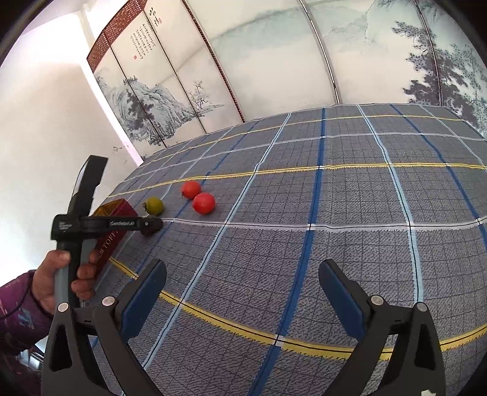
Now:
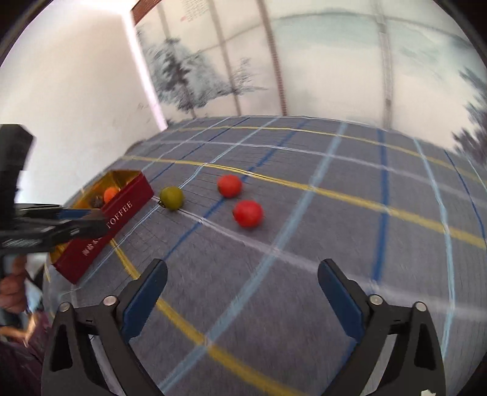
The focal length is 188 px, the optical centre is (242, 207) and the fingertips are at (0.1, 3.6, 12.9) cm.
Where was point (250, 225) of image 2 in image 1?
[206, 211]
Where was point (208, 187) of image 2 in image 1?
[178, 197]
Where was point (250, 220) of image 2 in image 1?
[204, 206]
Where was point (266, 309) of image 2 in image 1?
[222, 265]
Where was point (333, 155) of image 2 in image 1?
[276, 143]
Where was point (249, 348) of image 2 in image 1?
[212, 297]
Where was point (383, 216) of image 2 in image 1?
[318, 174]
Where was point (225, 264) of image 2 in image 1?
[191, 244]
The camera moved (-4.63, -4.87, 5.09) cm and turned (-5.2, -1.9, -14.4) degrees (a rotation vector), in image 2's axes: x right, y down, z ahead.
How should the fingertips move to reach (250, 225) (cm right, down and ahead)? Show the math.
In image 1: (206, 211)
Lens distortion: small
With the camera's turn undone = (206, 211) rotated by (5.2, 1.9, 14.4) degrees = (214, 186)
Shift in y = 186 - 225 = -39 px
Pixels from centre = 186 - 207 = -21 px
Depth = (focal length × move down - pixels from centre × move ahead) / shift = (188 × (-4.87) - (-21) × 5.09) / (-39) = (-915.56 - (-106.89)) / (-39) = -808.67 / (-39) = 20.7 cm
Right of the camera = (x - centre x) × depth / focal length = (250 - 242) × 20.7 / 188 = 0.9 cm
Down from the camera = (y - centre y) × depth / focal length = (225 - 207) × 20.7 / 188 = 2.0 cm
Offset = (right, down, depth) - fingertips = (0.9, 2.0, 20.7) - (0.1, 3.6, 12.9) = (0.8, -1.6, 7.8) cm
Would the fingertips close on that exact spot? no
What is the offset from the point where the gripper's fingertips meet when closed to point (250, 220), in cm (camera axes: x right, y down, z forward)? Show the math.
In image 1: (204, 206)
Lens distortion: small
With the camera's turn undone = (204, 206) rotated by (5.2, 1.9, 14.4) degrees = (214, 180)
Shift in y = 180 - 220 = -40 px
Pixels from centre = 180 - 207 = -27 px
Depth = (focal length × move down - pixels from centre × move ahead) / shift = (188 × (-4.87) - (-27) × 5.09) / (-40) = (-915.56 - (-137.43)) / (-40) = -778.13 / (-40) = 19.5 cm
Right of the camera = (x - centre x) × depth / focal length = (250 - 242) × 19.5 / 188 = 0.8 cm
Down from the camera = (y - centre y) × depth / focal length = (220 - 207) × 19.5 / 188 = 1.3 cm
Offset = (right, down, depth) - fingertips = (0.8, 1.3, 19.5) - (0.1, 3.6, 12.9) = (0.7, -2.3, 6.6) cm
Would the fingertips close on that exact spot? no
